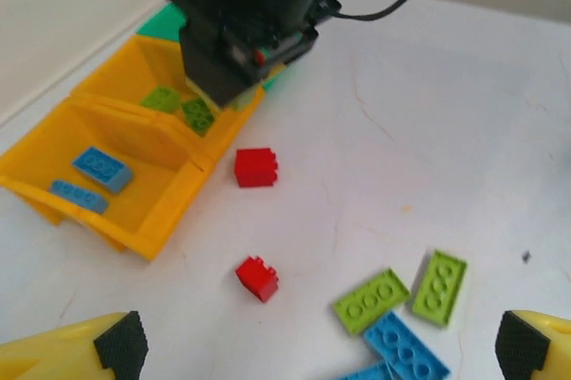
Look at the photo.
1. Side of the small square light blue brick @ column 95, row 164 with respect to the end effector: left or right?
left
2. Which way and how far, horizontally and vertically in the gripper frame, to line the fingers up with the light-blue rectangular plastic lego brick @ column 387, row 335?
right 5.9 cm, down 16.9 cm
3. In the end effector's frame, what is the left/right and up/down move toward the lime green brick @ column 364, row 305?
right 4.3 cm, down 16.5 cm
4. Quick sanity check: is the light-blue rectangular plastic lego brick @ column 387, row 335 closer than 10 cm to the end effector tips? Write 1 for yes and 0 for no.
0
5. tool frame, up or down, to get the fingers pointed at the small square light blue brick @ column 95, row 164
down
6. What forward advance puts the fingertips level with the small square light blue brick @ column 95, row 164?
around 32.6 cm
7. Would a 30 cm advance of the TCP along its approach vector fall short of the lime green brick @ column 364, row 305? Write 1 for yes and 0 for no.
0
